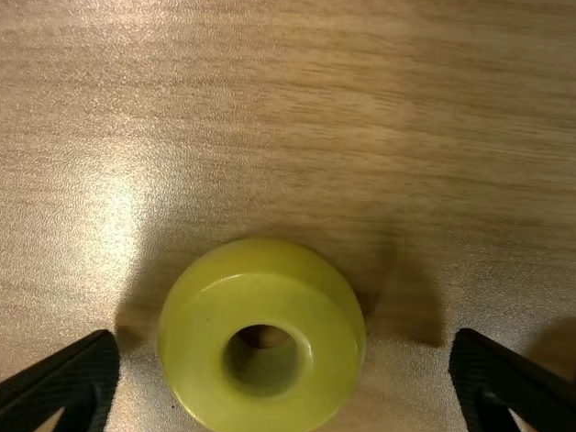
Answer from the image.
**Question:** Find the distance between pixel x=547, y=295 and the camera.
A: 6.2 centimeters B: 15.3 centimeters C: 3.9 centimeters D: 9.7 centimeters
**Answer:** D

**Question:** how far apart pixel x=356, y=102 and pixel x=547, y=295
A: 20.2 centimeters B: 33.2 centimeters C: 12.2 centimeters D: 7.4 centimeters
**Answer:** D

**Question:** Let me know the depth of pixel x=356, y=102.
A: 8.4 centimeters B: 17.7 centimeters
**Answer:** A

